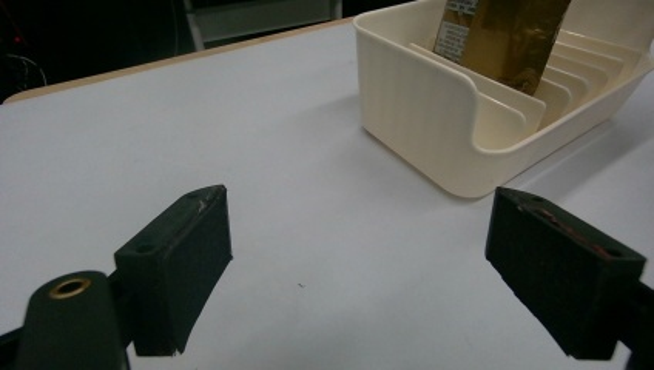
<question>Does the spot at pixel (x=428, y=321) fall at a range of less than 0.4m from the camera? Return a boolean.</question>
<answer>True</answer>
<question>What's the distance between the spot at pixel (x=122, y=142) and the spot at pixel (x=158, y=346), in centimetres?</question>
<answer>27.3cm.</answer>
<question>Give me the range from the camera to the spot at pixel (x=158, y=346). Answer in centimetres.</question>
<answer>6.9cm.</answer>
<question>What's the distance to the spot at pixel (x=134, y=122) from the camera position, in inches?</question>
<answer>12.3in.</answer>
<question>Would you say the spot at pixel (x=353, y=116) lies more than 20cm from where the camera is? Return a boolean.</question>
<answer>True</answer>
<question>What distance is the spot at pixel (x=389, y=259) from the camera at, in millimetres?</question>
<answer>199mm.</answer>
